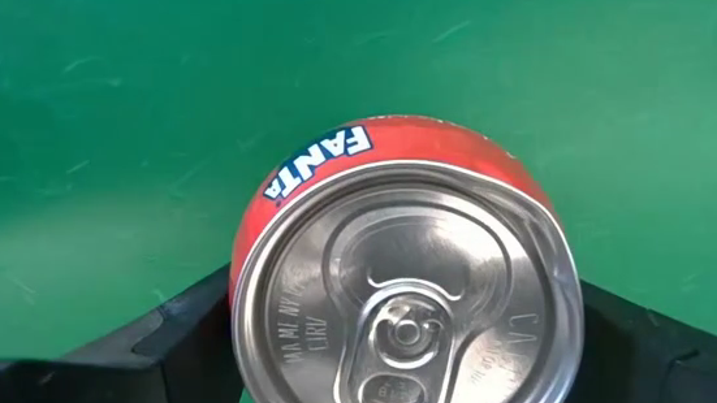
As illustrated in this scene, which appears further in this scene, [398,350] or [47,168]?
[47,168]

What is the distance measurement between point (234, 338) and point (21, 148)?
0.191 m

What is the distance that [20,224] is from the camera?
0.197 m

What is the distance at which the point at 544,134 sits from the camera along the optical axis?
0.624 ft

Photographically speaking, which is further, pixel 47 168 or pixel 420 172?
pixel 47 168

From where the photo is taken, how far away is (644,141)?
0.623ft

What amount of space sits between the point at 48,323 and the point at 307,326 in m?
0.204

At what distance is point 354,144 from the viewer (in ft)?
0.236

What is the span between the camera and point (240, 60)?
0.185 m

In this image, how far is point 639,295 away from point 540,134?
91 mm

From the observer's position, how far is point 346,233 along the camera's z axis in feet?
0.223

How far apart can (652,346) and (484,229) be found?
0.099 ft

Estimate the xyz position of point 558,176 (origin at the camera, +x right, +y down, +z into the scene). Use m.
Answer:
(0.091, -0.012, 0.193)

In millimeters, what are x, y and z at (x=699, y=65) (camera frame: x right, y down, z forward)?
(149, -59, 185)

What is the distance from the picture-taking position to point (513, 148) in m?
0.191

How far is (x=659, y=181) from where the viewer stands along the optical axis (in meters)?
0.193

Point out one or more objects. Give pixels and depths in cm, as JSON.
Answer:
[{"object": "upright orange Fanta can", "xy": [405, 293], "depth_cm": 6.7}]
